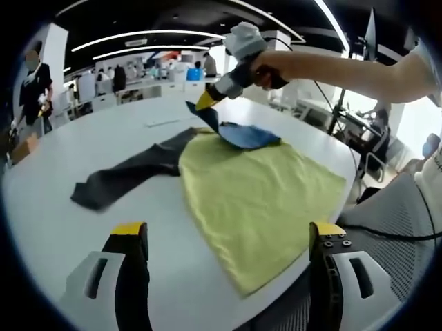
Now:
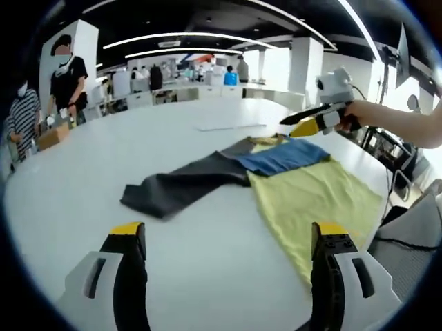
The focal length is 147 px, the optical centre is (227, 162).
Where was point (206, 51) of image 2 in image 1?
[172, 48]
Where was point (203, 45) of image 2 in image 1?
[169, 43]
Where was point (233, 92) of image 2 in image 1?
[195, 87]
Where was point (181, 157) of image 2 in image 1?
[124, 153]
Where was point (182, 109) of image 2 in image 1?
[137, 108]
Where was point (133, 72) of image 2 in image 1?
[99, 73]
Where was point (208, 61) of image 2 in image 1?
[175, 58]
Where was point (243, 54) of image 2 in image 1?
[210, 49]
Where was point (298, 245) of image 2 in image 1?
[224, 235]
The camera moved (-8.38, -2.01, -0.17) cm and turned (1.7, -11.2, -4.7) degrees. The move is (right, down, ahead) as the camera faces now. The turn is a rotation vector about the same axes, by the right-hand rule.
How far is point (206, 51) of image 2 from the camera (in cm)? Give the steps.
In image 1: (172, 48)
Lens distortion: too large to triangulate
Depth ≈ 511.1 cm
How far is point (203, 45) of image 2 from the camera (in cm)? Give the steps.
In image 1: (169, 43)
Lens distortion: too large to triangulate
Depth ≈ 498.6 cm
